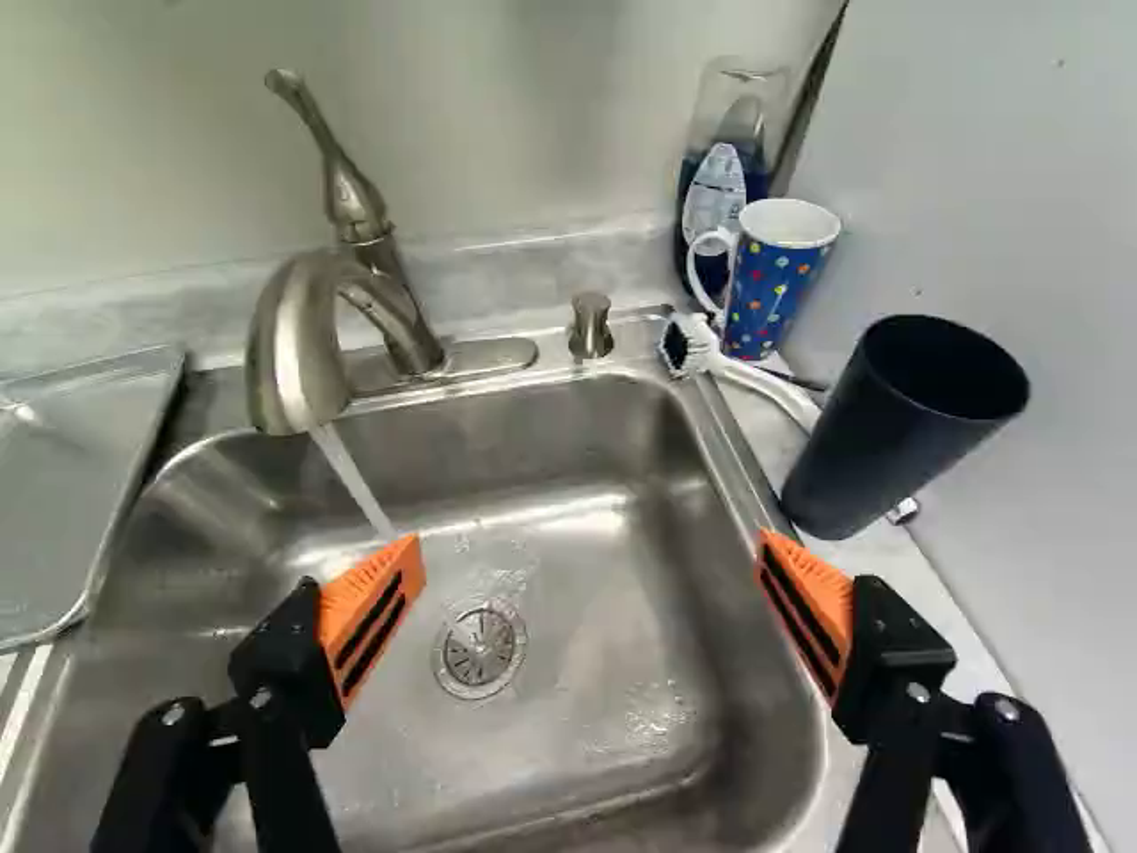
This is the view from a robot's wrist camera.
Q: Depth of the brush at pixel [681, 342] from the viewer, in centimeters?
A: Its depth is about 44.0 centimeters.
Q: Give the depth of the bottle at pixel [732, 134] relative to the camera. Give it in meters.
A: Approximately 0.392 meters.
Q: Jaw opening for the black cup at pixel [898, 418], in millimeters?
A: The black cup at pixel [898, 418]: about 87 millimeters.
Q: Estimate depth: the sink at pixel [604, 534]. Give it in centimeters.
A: It's roughly 57.5 centimeters from the lens.
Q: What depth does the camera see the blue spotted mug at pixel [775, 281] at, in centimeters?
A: 39.2 centimeters.
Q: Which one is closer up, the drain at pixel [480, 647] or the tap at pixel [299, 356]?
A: Going with the tap.
